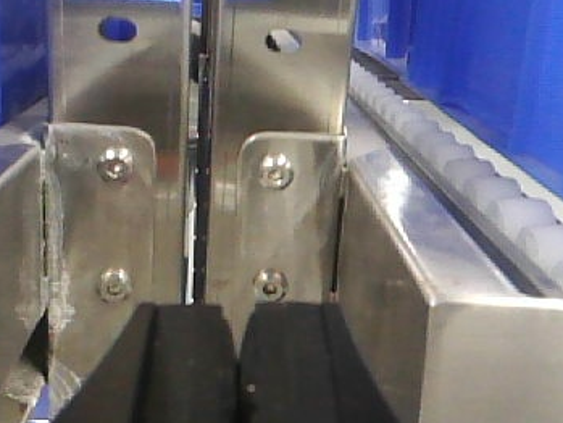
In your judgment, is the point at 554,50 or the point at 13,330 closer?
the point at 13,330

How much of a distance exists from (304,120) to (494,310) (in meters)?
0.12

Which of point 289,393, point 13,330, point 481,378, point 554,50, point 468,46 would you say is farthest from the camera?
point 468,46

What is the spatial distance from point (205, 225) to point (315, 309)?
18.7cm

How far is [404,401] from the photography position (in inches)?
7.27

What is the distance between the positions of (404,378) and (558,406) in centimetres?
3.2

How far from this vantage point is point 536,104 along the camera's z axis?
0.37 metres

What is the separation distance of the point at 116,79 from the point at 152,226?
54mm

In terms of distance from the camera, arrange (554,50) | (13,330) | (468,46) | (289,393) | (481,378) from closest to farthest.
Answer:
(289,393) → (481,378) → (13,330) → (554,50) → (468,46)

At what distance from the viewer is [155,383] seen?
9.0cm

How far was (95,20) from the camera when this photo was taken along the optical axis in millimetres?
253

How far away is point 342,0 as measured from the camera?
26.5 cm

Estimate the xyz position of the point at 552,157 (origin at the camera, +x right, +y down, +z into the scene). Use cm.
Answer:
(11.3, -2.3, 34.7)

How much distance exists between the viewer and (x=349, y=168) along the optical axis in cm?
27.5

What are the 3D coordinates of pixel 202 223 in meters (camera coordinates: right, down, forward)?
(-0.029, 0.005, 0.289)

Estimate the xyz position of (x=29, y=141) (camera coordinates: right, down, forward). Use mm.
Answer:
(-84, -23, 260)

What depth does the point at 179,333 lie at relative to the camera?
10.0 centimetres

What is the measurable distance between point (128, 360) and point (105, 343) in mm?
207

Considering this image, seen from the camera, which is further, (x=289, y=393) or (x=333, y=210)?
(x=333, y=210)

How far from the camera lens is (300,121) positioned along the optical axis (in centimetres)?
28.0

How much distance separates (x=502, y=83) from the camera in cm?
42.4

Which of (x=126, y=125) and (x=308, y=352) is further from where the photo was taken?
(x=126, y=125)
